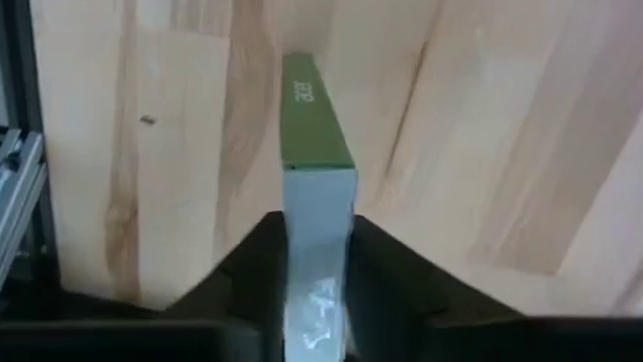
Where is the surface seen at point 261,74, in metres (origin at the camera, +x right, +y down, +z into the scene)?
(-0.027, -0.048, 0.190)

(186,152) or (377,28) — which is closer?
(377,28)

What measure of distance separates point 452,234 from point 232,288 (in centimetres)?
17.2

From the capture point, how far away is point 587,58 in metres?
0.18

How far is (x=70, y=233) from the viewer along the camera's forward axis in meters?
0.24

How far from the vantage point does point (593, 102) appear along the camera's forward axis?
0.615ft

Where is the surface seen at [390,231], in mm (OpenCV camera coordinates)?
(34, 25, 222)

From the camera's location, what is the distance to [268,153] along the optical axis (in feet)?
0.68

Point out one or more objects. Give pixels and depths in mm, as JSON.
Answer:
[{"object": "thin flat strip", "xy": [316, 125], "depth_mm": 104}]

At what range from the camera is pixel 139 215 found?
0.23 meters

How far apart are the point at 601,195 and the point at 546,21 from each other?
0.08 meters

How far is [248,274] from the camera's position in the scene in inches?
2.83

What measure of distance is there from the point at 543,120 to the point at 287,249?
0.15 meters

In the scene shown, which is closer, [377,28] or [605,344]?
[605,344]

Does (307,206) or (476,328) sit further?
(307,206)

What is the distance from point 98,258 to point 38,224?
3.8 centimetres

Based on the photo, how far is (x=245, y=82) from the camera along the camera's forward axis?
192 millimetres

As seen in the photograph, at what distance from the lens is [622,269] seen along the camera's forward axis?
0.727ft
